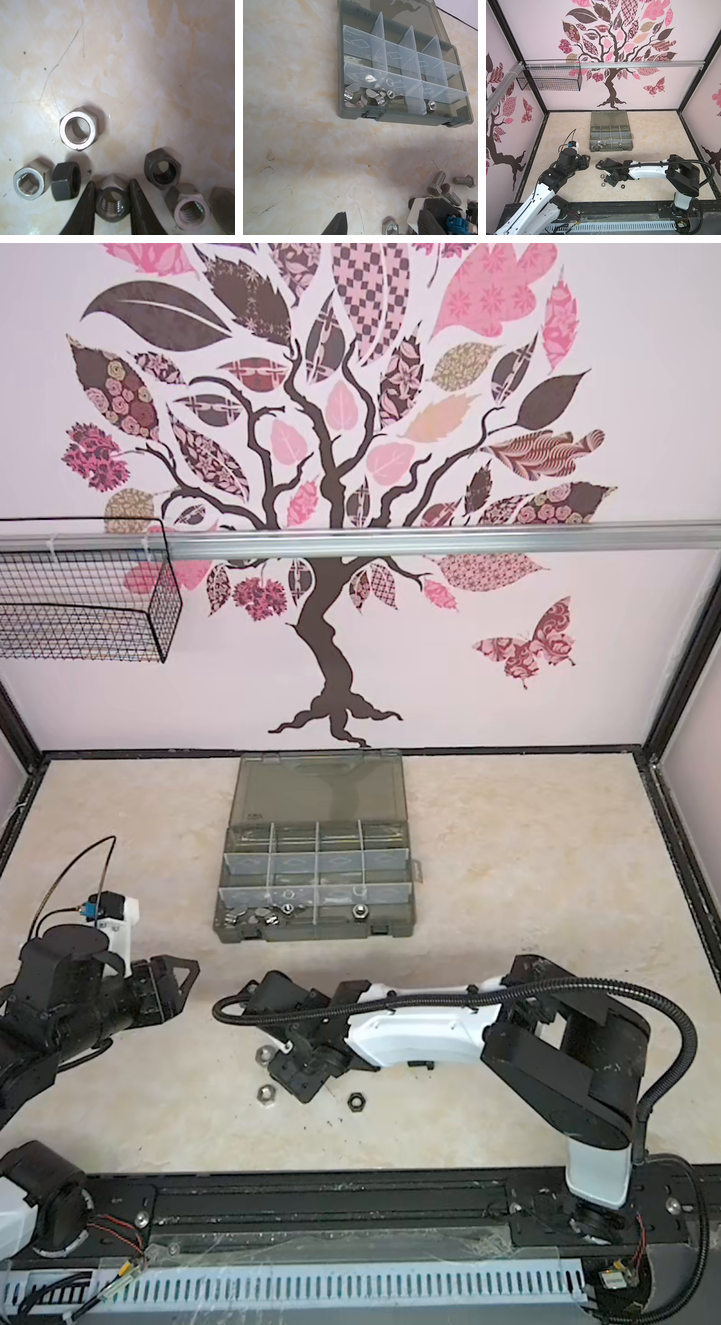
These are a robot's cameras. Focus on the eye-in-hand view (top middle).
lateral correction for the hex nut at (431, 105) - right: 12 centimetres
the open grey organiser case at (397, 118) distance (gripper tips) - 21 centimetres
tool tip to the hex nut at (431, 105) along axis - 29 centimetres
